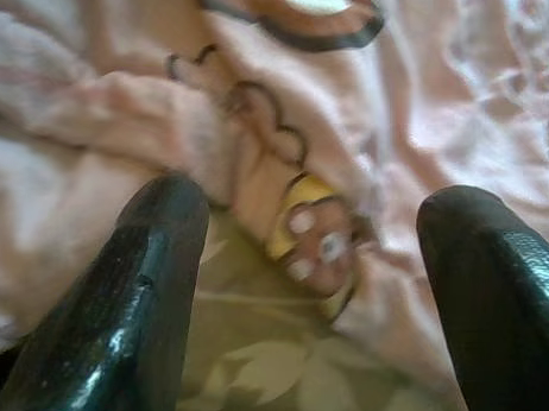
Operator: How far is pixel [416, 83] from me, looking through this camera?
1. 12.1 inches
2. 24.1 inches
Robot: 1
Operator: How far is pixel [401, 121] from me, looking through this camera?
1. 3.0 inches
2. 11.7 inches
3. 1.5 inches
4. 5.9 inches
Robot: 2
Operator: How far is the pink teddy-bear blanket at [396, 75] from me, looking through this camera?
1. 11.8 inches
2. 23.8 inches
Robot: 1
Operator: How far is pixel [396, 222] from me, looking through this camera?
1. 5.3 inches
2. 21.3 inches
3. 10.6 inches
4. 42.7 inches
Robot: 3
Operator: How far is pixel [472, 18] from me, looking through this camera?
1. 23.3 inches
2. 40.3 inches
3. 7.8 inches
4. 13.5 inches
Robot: 4
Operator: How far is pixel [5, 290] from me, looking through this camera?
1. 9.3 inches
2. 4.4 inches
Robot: 1
